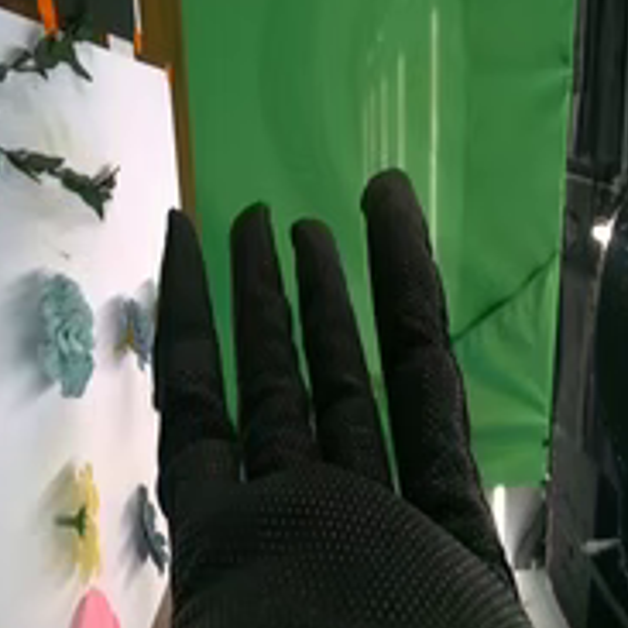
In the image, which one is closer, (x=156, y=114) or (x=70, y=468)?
(x=70, y=468)

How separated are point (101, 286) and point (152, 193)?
0.379 feet

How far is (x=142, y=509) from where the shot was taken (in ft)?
1.203

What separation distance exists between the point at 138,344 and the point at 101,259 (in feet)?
0.191

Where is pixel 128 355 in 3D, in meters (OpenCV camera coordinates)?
(-0.168, 0.021, 0.351)

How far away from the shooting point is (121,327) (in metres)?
0.341

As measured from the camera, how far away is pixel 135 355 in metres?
0.362

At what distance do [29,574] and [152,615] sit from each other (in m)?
0.166

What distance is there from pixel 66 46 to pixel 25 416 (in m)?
0.154

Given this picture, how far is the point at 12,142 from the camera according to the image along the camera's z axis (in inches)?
9.11

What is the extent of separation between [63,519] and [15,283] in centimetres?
9.6

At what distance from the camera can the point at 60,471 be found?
10.30 inches

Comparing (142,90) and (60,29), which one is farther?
(142,90)

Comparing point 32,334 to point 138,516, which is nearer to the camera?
point 32,334

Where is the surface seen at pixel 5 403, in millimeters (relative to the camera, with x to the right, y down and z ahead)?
(-177, 29, 221)

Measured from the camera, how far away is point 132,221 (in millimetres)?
367

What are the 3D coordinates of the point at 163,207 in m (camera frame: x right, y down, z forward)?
(-0.169, -0.067, 0.433)

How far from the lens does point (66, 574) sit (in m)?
0.265

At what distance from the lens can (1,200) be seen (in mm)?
222

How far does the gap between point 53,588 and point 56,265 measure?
0.394 feet

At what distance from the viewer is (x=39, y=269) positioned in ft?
0.816
